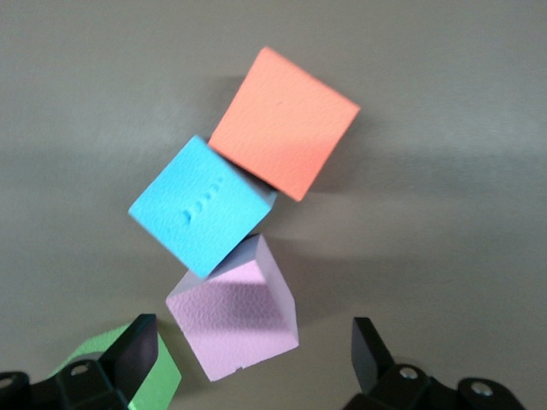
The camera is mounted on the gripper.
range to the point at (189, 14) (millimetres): 228
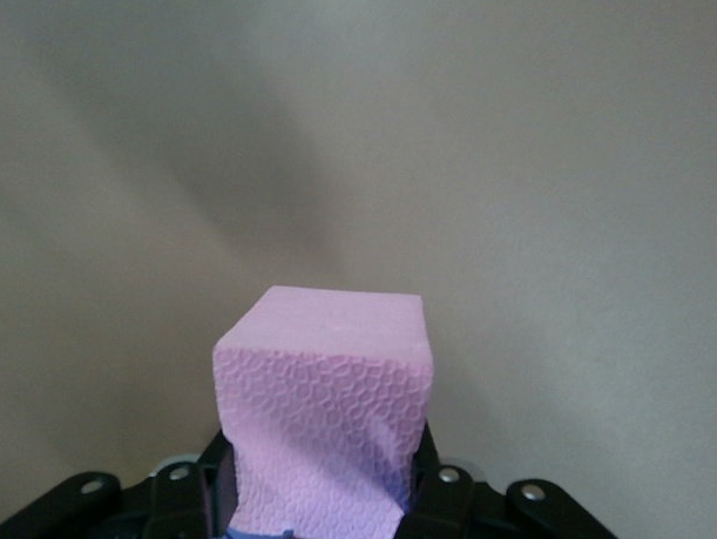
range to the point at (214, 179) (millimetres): 317
